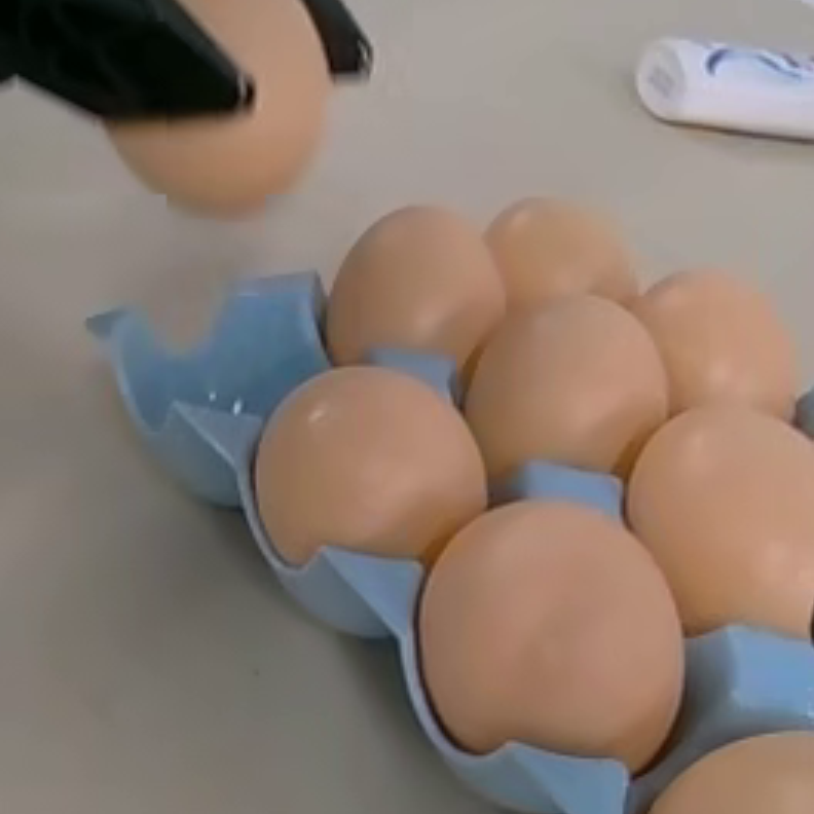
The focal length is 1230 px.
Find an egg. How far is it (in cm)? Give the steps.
Position in the image: (553, 649)
Edge pixels: (422, 617), (679, 643)
Size in pixels = √((679 - 422)² + (643 - 617)²) = 258 px
Real size ≈ 4.1 cm
Depth = focal length · real size / size in pixels = 1230 · 4.1 / 258 = 19.5 cm
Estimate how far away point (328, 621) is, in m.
0.23
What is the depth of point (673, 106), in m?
0.51
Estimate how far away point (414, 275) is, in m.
0.27
